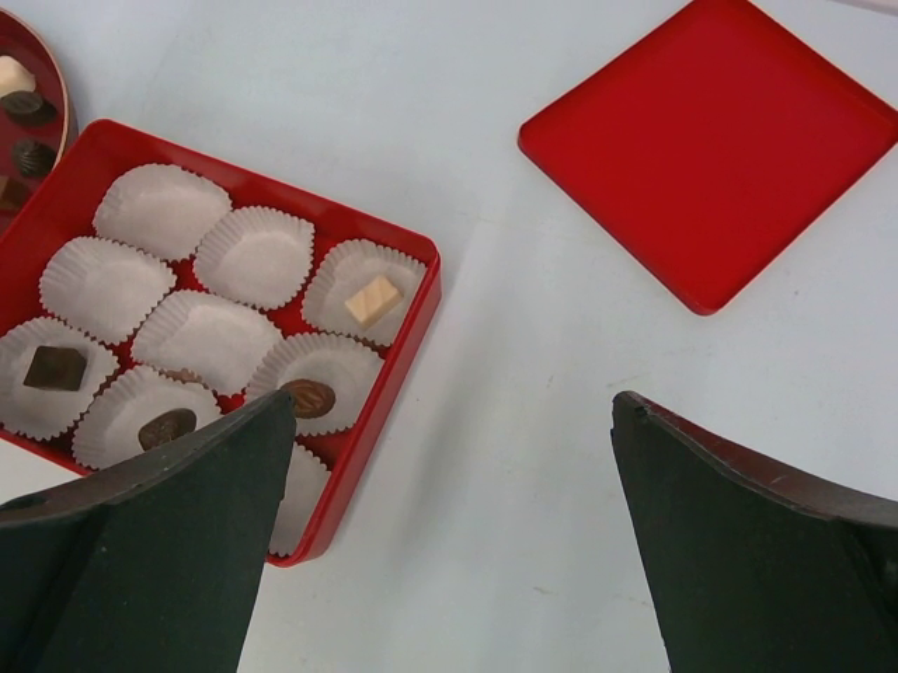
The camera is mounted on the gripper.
<question>Calling sorted(objects, key=lambda o: o.y) on pixel coordinates with y pointing down, which is last, the red square lid located at [709, 143] or the tan cube located at [369, 304]?</question>
<answer>The tan cube</answer>
<question>A person stands across from the camera looking straight at it. To that person, is the dark round chocolate located at [32, 157] on the left or right side of the red square lid located at [709, 143]?</question>
<answer>Right</answer>
<question>If a box is put right beside the tan cube located at [369, 304] on its left-hand side in the picture, is it horizontally closer to the dark round chocolate located at [32, 157] than the tan cube located at [369, 304] is?</question>
<answer>Yes</answer>
<question>Coming at the tan cube located at [369, 304] from the same side as the red square lid located at [709, 143]: is that the right or left in the camera image?</question>
<answer>Right</answer>
